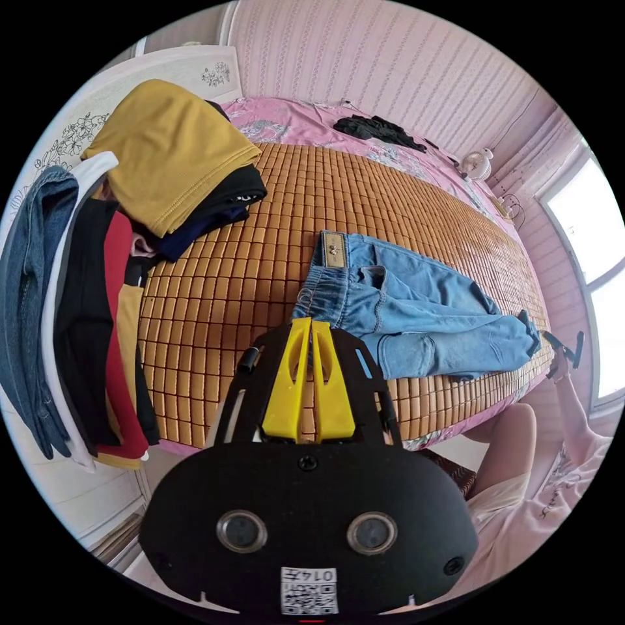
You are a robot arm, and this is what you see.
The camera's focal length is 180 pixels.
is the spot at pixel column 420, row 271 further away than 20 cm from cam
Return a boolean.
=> True
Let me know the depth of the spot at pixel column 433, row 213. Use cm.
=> Approx. 50.5 cm
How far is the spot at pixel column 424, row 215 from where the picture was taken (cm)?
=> Approx. 48.2 cm
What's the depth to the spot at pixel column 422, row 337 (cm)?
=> Approx. 30.9 cm
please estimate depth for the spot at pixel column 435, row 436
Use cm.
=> Approx. 30.1 cm
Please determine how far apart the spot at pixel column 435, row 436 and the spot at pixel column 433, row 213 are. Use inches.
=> Approx. 26.6 in
